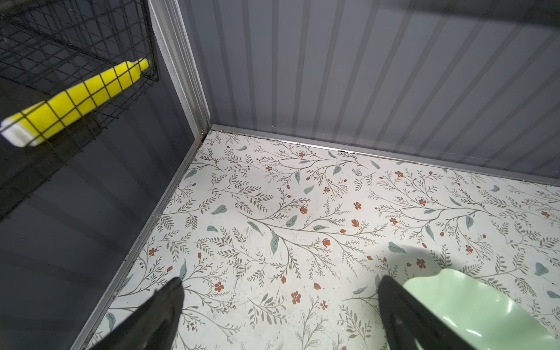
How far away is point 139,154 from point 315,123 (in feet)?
1.33

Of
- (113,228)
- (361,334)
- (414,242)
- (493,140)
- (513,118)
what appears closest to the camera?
(361,334)

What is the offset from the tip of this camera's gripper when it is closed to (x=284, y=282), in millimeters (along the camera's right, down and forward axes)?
(8, 118, 238)

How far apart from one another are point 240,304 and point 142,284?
6.53 inches

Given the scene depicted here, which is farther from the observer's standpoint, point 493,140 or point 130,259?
point 493,140

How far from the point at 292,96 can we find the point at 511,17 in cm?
37.5

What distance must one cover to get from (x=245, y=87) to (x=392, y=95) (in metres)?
0.34

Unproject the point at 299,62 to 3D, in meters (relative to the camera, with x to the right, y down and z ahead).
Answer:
(0.040, -0.222, 0.414)

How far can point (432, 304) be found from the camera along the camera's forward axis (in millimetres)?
306

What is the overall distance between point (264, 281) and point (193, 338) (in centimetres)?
12.2

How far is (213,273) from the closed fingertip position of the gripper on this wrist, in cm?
28.8

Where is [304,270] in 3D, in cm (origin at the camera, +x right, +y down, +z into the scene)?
(4.2, 15.6, 34.3)

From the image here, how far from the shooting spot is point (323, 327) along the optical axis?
0.30 meters

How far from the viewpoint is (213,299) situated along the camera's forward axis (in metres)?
0.31

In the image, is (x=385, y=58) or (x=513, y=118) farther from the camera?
(x=513, y=118)

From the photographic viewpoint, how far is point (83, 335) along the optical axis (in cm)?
31.2

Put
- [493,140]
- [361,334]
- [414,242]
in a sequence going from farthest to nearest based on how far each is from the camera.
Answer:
[493,140]
[414,242]
[361,334]

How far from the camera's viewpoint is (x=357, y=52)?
381 millimetres

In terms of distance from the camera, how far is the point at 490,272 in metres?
0.35

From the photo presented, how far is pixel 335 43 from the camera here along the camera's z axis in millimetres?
376

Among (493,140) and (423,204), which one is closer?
(423,204)

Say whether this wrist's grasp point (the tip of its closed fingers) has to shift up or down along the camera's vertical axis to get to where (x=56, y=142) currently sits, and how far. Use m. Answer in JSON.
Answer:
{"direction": "up", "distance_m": 0.070}

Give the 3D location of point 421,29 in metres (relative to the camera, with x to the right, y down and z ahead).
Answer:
(0.242, -0.234, 0.338)

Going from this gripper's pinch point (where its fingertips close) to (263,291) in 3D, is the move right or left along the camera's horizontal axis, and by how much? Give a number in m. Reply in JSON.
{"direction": "left", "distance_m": 0.027}

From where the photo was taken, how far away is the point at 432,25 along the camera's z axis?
0.33 meters

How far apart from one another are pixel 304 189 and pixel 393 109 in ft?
0.88

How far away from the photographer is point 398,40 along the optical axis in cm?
35.5
